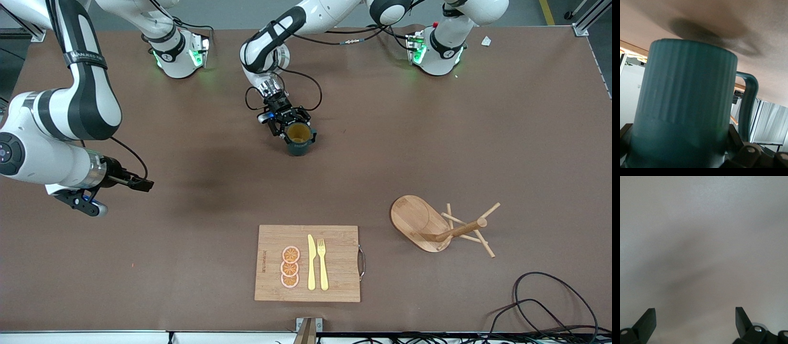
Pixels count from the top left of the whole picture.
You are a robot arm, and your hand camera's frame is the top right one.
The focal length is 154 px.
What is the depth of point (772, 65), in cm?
15.2
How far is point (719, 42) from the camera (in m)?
0.14
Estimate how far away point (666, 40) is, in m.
0.11
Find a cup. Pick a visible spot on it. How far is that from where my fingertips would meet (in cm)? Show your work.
Where the fingertips would meet: at (679, 132), depth ≈ 16.4 cm
Cup: at (687, 96), depth ≈ 10.1 cm
Forward = object depth - fingertip depth = 10.1 - 16.4 = -6.3 cm
Right of the fingertips ≈ 1.0 cm
Down from the fingertips ≈ -4.8 cm
Distance = √(forward² + right² + down²) = √((-6.3)² + 1.0² + (-4.8)²) = 8.0 cm
